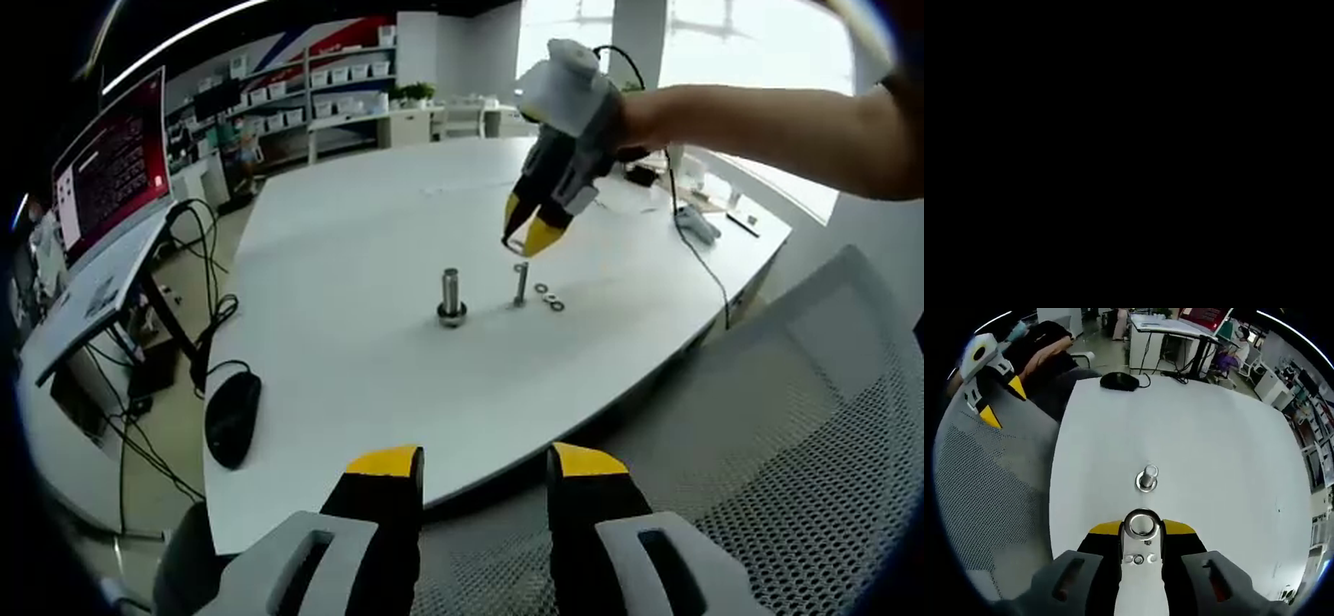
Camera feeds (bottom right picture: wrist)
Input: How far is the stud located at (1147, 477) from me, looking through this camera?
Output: It's 0.184 meters away.
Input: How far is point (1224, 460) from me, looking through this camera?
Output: It's 0.275 meters away.
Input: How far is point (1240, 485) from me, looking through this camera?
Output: It's 0.254 meters away.
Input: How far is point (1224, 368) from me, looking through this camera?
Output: It's 1.470 meters away.
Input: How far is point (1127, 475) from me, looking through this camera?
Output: It's 0.247 meters away.
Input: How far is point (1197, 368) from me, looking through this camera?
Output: It's 0.546 meters away.
